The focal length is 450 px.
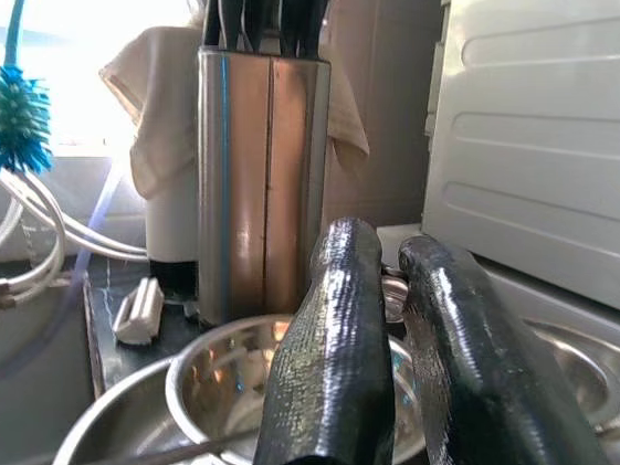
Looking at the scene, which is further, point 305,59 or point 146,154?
point 146,154

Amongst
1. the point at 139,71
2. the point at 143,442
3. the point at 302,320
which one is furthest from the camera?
the point at 139,71

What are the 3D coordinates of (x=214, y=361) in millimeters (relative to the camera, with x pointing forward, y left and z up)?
(267, 57, -77)

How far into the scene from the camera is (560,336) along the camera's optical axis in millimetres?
358

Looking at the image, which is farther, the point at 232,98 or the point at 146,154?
the point at 146,154

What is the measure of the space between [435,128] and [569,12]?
0.657 ft

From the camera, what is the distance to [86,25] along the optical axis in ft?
1.654

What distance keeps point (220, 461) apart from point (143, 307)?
214 mm

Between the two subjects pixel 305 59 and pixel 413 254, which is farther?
pixel 305 59

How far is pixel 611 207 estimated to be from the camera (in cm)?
38.1

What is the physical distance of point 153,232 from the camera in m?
0.461

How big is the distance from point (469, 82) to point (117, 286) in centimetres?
45.2

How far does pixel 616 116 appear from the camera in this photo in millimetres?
370

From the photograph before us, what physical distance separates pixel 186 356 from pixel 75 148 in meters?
0.389

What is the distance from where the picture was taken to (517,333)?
0.206 ft

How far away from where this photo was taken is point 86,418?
230mm

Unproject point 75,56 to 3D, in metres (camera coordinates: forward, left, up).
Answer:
(0.507, 0.267, 0.200)

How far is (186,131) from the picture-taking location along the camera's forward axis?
433 millimetres

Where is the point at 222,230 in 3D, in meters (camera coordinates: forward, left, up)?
(0.373, 0.073, 0.002)

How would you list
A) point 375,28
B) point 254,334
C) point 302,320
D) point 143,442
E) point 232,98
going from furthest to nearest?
point 375,28, point 232,98, point 254,334, point 143,442, point 302,320

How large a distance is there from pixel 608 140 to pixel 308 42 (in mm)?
274

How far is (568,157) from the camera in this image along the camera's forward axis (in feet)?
1.345

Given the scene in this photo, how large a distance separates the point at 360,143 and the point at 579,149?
0.228m
